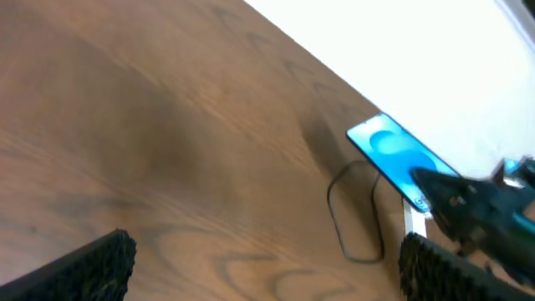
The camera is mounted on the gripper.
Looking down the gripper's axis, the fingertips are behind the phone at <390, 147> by 27 cm.
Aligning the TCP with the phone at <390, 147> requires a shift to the right.
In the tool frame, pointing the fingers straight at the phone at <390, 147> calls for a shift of 17 cm to the right and 9 cm down.
